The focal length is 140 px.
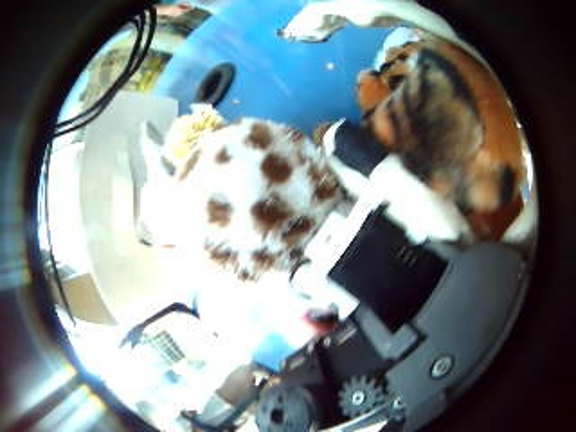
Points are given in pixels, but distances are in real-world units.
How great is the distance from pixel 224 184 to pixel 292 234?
6.6cm

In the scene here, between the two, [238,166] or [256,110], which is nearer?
[238,166]

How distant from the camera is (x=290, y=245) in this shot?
0.381 feet

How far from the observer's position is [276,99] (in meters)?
0.100

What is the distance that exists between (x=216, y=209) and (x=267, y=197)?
1.45 inches

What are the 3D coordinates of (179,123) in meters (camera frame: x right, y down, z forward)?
(-0.085, -0.070, 0.077)

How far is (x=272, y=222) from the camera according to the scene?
10.4 centimetres

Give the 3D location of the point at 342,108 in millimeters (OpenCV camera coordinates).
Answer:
(41, -76, 81)

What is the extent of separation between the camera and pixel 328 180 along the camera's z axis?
0.106 meters

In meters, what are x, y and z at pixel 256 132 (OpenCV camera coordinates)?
(-0.023, -0.060, 0.093)

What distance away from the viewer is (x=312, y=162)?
0.104 m

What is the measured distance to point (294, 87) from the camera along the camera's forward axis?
9.1 cm

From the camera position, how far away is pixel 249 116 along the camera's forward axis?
114mm

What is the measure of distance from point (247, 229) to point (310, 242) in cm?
5.5

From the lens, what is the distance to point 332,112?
0.280 feet

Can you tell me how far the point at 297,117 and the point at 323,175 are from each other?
5.1 cm

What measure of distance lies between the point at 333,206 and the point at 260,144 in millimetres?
76

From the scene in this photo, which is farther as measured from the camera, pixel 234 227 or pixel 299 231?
pixel 299 231

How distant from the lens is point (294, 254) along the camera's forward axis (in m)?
0.120

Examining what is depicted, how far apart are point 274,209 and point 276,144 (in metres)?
0.050

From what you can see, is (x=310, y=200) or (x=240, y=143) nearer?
(x=240, y=143)
